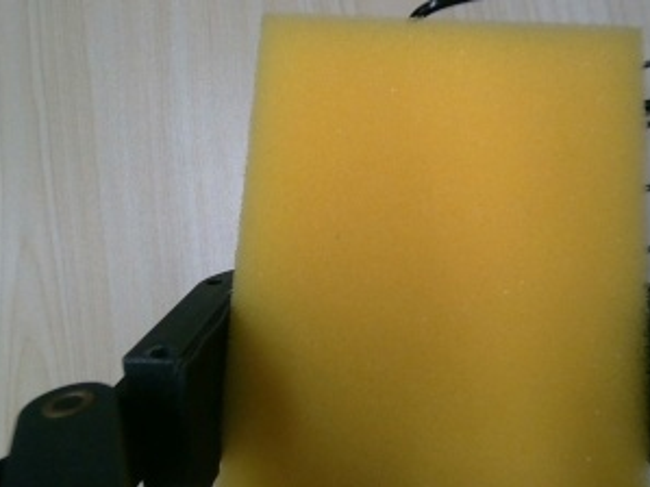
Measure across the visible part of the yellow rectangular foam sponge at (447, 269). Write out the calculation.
True size ≈ 6.6 cm
Endpoints: (238, 269), (644, 269)
Size in the image = 644 − 238 = 406 px
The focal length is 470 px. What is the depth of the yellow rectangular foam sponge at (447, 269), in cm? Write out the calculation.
Distance from the camera = focal length × true size ÷ size in the image = 470 × 6.6 ÷ 406 = 7.6 cm
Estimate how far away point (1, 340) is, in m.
0.195
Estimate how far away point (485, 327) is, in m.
0.073
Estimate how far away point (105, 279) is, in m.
0.192
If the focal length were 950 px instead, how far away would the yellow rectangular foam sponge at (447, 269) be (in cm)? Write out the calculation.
Distance from the camera = focal length × true size ÷ size in the image = 950 × 6.6 ÷ 406 = 15.4 cm
